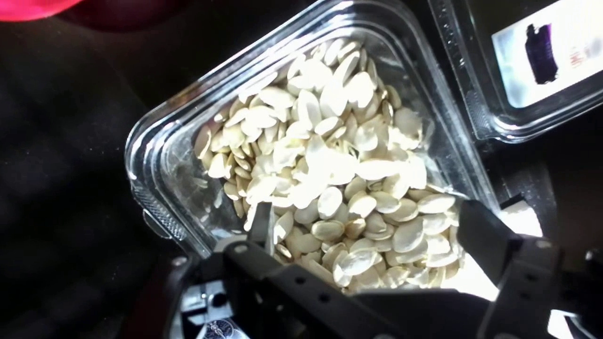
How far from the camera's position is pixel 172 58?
200mm

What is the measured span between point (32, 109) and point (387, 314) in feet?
0.757

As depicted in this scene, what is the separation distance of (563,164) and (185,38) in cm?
26.1

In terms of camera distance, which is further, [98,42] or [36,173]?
[36,173]

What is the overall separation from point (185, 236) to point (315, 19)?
0.418 ft

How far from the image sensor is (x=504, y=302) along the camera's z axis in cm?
8.1

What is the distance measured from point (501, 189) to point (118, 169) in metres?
0.262

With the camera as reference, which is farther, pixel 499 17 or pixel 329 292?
pixel 499 17

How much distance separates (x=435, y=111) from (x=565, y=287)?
0.085m

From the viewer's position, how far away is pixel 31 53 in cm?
19.5

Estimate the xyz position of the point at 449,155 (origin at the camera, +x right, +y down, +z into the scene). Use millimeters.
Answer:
(72, -8, 172)

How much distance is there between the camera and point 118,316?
10.80 inches

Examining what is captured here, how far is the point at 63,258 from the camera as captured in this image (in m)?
0.249

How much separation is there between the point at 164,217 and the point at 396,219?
4.93 inches

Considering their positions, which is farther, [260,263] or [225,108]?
[225,108]

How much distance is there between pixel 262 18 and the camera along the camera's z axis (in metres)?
0.194

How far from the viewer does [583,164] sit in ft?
0.796

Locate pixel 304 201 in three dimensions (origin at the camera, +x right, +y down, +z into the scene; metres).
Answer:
(0.000, 0.016, 0.190)

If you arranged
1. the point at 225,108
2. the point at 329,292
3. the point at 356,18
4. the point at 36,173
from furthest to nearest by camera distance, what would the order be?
the point at 36,173, the point at 225,108, the point at 356,18, the point at 329,292

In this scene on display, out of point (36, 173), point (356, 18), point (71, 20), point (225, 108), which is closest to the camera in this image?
point (356, 18)

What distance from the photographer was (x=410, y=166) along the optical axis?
17.9cm

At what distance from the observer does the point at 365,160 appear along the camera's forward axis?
177 millimetres

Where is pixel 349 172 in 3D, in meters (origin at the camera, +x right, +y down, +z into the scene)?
(0.024, 0.000, 0.180)
